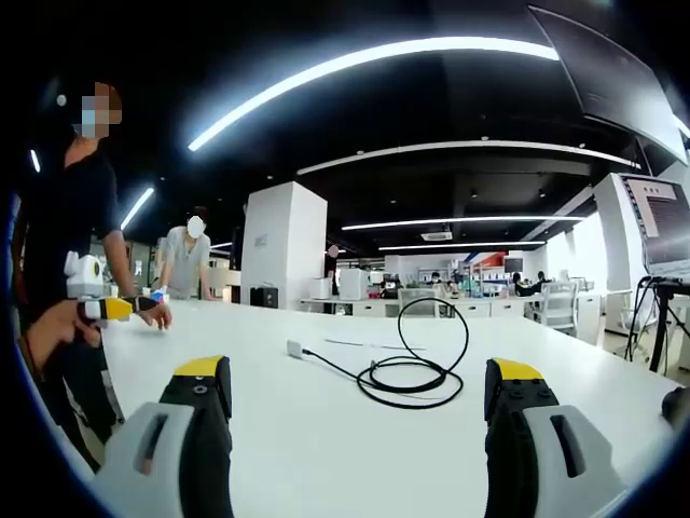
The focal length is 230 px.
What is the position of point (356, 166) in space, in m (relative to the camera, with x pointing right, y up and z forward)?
(0.013, 1.634, 3.549)

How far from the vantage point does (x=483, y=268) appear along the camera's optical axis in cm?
583.0

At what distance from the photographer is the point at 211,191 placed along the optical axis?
12.162 feet

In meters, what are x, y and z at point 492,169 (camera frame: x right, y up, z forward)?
(2.419, 1.678, 3.246)

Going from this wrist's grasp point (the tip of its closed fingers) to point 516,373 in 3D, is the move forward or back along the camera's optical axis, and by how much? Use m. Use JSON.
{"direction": "back", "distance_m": 0.048}

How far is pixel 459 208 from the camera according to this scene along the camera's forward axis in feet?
15.994

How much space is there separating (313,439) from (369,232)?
5.800 m

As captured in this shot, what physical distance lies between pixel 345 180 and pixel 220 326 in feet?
12.124

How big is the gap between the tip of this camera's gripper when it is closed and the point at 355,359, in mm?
396

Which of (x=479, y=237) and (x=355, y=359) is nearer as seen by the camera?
(x=355, y=359)

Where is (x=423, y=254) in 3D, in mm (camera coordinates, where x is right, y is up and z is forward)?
(1845, 288, 6016)

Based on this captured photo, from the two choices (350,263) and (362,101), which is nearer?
(362,101)

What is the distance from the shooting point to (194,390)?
7.3 cm

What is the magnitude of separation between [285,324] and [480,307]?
2144 millimetres

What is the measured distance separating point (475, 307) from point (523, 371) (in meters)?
2.549

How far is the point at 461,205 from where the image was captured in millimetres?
4711

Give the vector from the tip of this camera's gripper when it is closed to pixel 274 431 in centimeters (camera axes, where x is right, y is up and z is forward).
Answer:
(-10.3, -13.3, 6.7)

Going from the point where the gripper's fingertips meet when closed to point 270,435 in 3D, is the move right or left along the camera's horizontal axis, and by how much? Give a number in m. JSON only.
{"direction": "left", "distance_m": 0.105}

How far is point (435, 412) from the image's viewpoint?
0.238m

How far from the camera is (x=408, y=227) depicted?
5.669 metres

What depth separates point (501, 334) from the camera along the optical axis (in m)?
0.626

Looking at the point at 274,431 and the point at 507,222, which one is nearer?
the point at 274,431

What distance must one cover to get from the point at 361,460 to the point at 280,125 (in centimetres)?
317.1

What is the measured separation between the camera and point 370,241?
19.644 feet

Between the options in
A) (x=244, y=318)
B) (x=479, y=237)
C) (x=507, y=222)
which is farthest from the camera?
(x=479, y=237)

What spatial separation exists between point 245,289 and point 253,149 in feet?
7.448

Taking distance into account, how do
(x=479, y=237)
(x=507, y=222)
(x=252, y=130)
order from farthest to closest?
(x=479, y=237), (x=507, y=222), (x=252, y=130)
